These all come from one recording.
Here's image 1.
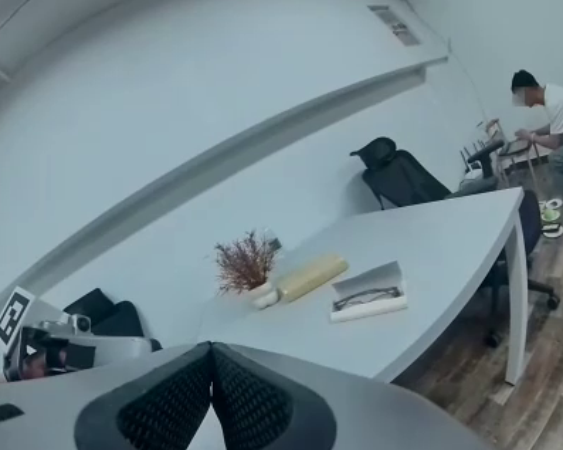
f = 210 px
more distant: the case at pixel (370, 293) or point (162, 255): Point (162, 255)
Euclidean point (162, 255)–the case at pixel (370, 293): 1.06 m
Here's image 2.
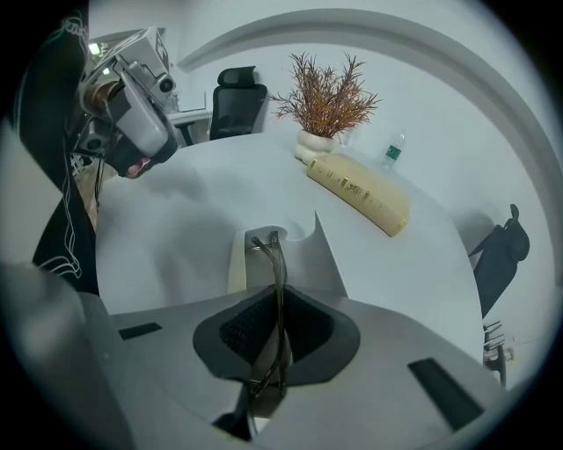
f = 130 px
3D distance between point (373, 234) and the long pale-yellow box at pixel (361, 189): 0.08 m
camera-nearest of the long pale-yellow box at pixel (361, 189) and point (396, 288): Point (396, 288)
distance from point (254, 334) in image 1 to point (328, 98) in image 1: 1.52 m
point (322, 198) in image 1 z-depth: 1.42 m
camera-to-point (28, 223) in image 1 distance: 0.69 m
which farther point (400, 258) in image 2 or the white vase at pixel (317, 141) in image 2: The white vase at pixel (317, 141) in image 2
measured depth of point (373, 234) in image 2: 0.21 m
